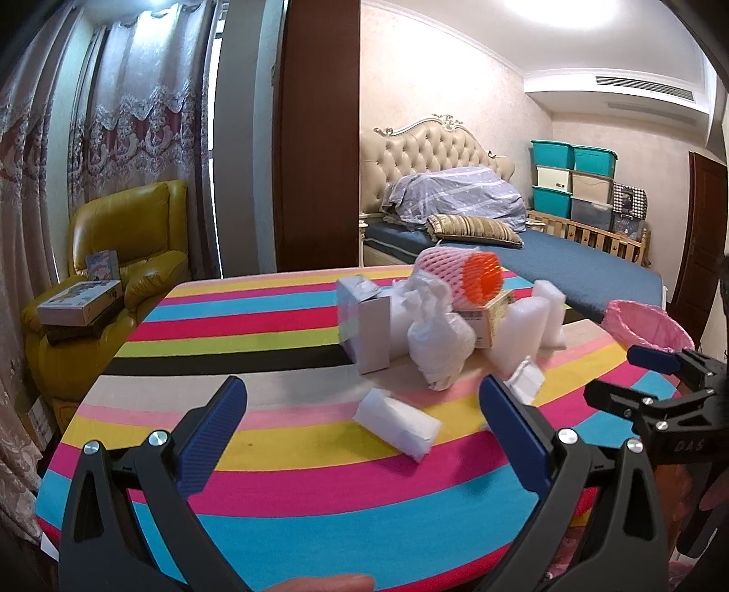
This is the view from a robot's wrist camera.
In this photo, of pixel [507, 375] and pixel [489, 433], the one closer to the camera is pixel [489, 433].
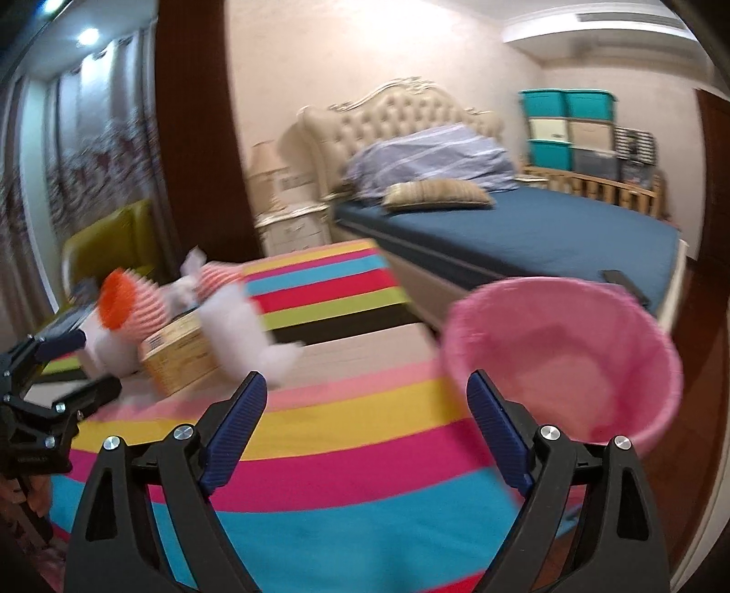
In this photo, of pixel [554, 148] and pixel [354, 71], the one closer to the camera is pixel [354, 71].
